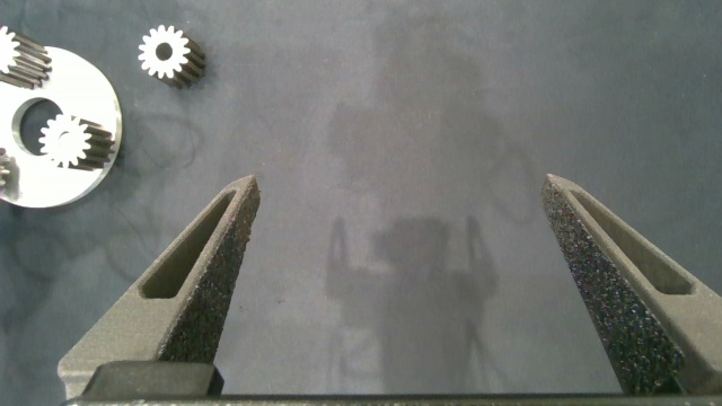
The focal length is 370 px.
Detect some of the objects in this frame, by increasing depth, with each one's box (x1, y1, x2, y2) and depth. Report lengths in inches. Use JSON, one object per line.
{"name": "silver metal gear", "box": [38, 114, 114, 170], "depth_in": 11.0}
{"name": "silver metal gear", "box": [139, 25, 205, 88], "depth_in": 11.6}
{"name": "silver metal gear", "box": [0, 148, 11, 191], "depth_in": 12.1}
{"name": "round metal plate", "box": [0, 47, 122, 208], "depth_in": 12.1}

